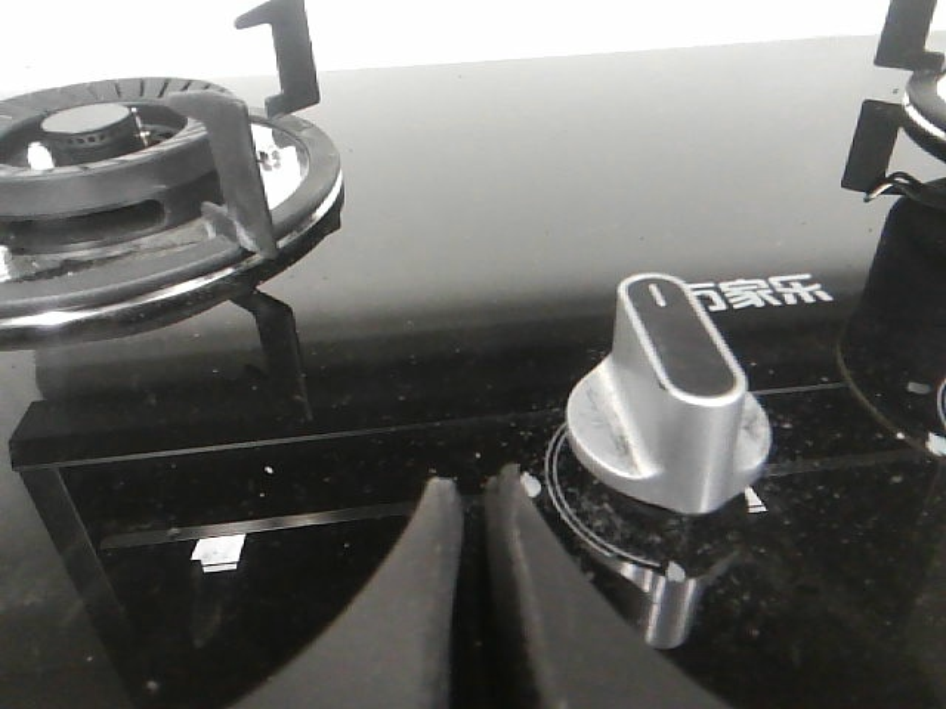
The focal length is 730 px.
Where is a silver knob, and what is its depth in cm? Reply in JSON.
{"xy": [668, 427], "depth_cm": 13.3}
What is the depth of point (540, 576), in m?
0.084
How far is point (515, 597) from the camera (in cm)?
8.1
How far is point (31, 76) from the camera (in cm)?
50.1
